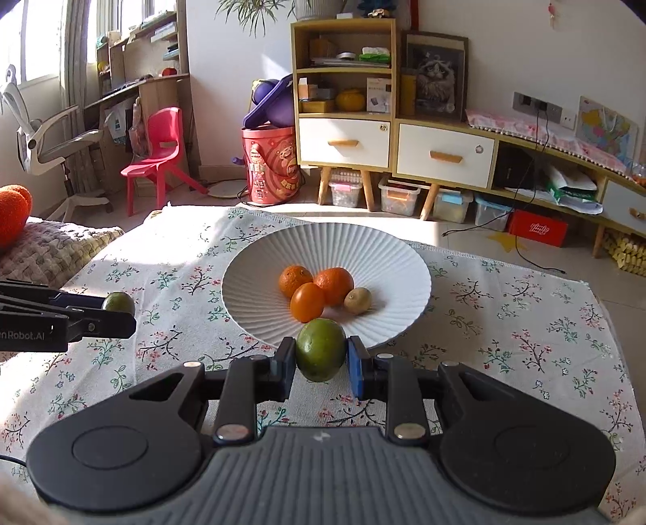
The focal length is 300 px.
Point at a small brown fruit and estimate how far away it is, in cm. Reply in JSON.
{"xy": [357, 301], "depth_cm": 27.8}
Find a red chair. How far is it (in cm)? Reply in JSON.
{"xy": [162, 150], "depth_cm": 132.7}
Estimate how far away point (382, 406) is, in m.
0.22
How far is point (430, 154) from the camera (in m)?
0.99
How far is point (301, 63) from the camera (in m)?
0.96
